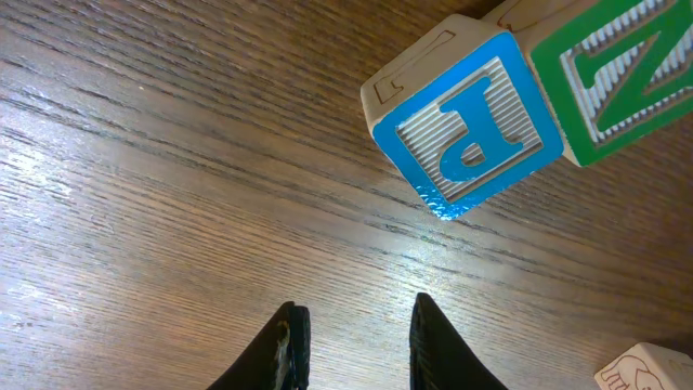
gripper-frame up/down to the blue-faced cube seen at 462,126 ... Up 54 mm.
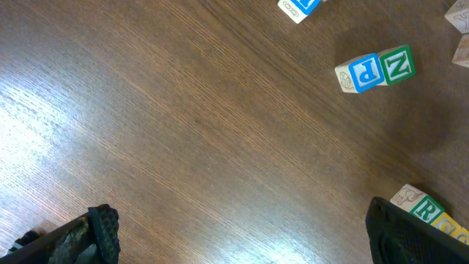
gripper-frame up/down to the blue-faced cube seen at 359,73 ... Up 22 mm.
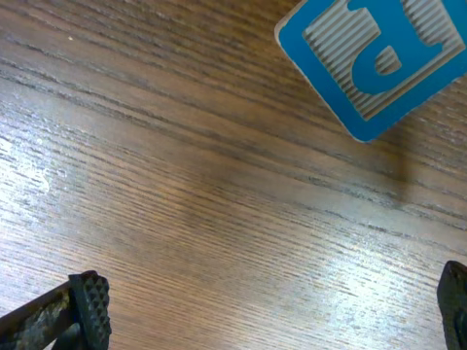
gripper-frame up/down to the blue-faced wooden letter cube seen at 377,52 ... Up 67 mm.
